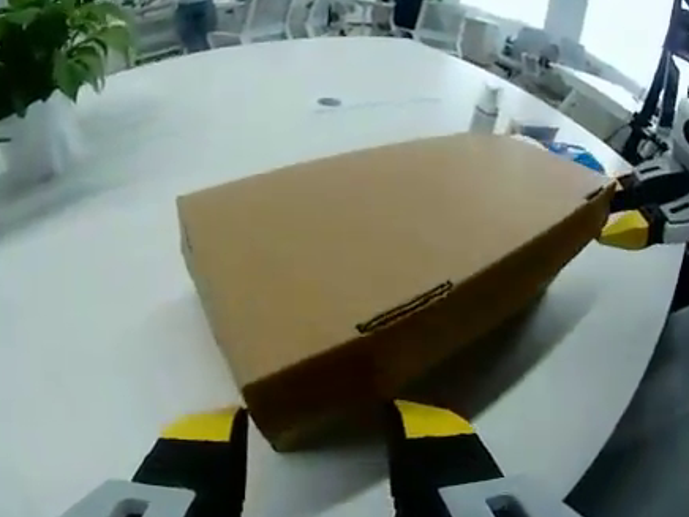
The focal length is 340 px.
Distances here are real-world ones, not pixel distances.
How far apart, point to point, are the point at (274, 476) and the point at (508, 361)? A rough figure will do. Reply in plain English.
Answer:
It comes to 196 mm.
nearer the camera? the point at (545, 41) or the point at (274, 476)
Reply in plain English.
Answer:
The point at (274, 476) is closest.
Compute the depth of the point at (120, 459) in camera coordinates. A rough figure will do. Reply in plain English.
Answer:
Somewhere near 157 mm.
distance from camera to the point at (354, 316)? A rough figure will do. Reply in plain English.
Answer:
Estimated at 113 mm.
At what distance from the camera does the point at (508, 361) appear? A rough figure will do. Reply in plain English.
Answer:
Roughly 243 mm.
